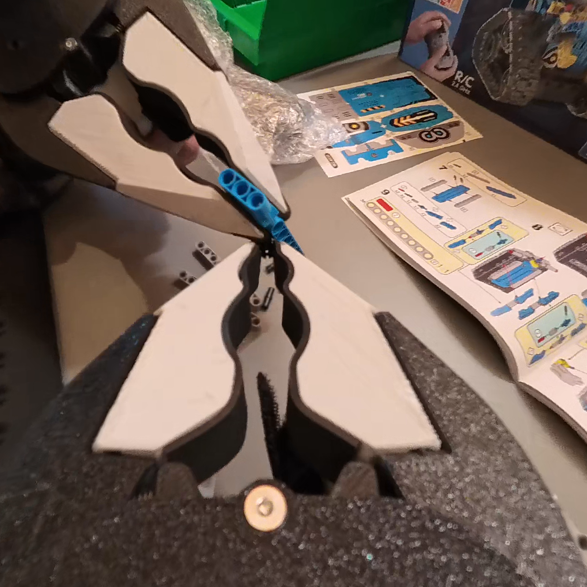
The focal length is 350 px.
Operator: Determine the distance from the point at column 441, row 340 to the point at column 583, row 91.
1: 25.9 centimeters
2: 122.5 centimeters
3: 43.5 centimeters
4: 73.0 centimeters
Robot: 1: 25.9 centimeters
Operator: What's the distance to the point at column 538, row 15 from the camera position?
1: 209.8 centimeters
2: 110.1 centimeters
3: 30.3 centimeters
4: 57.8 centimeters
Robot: 3: 30.3 centimeters
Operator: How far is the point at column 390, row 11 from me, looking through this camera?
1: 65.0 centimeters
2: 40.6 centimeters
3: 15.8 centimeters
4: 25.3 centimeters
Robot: 2: 40.6 centimeters
